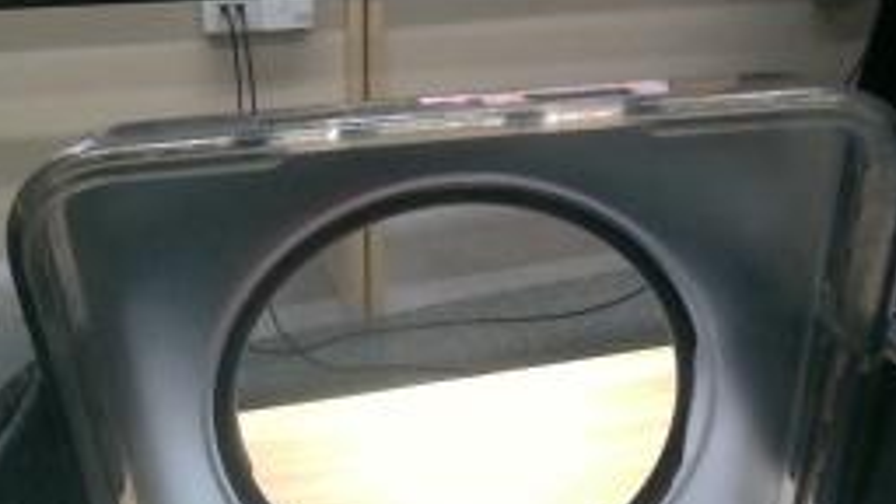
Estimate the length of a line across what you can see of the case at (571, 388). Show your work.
Physical size ≈ 7.9 cm
Edges: (57, 388), (862, 388)
Size in the image = 862 − 57 = 805 px
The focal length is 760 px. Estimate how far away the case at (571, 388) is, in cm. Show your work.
Distance = focal length × physical size / size in the image = 760 × 7.9 / 805 = 7.5 cm
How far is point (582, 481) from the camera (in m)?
0.254
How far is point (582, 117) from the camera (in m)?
0.068
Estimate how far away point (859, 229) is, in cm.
7.0
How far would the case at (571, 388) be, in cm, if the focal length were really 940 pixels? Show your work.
Distance = focal length × physical size / size in the image = 940 × 7.9 / 805 = 9.2 cm
